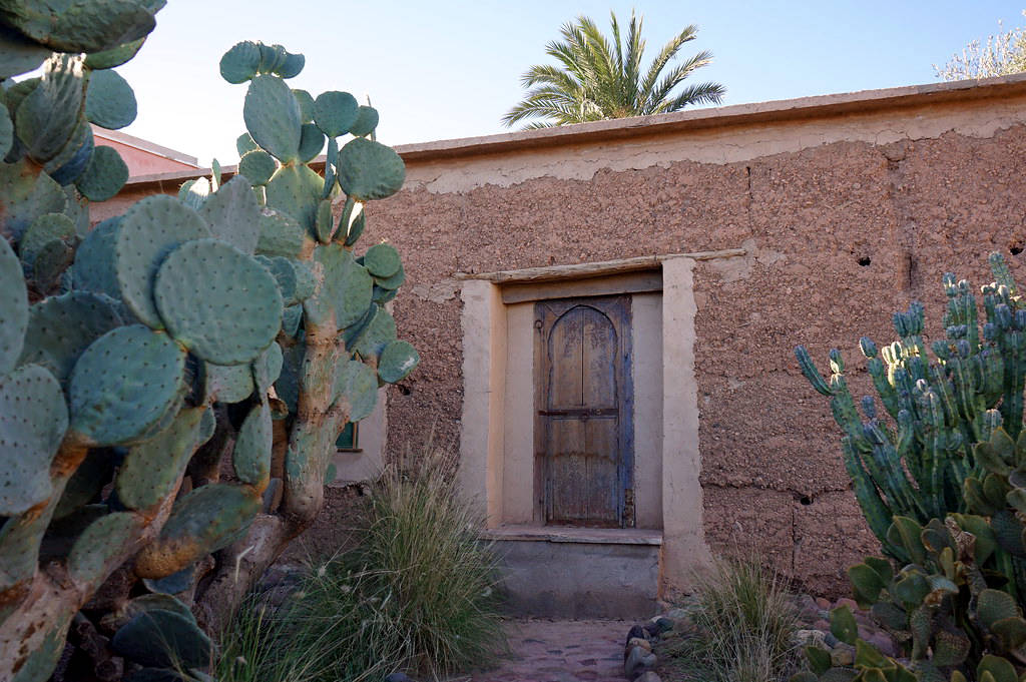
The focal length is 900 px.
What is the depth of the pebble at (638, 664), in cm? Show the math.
Endpoints: (636, 646), (636, 681)
Real size ≈ 15.9 cm
Size in pixels = 681 − 646 = 35 px
Distance = focal length × real size ÷ size in pixels = 900 × 15.9 ÷ 35 = 408.9 cm
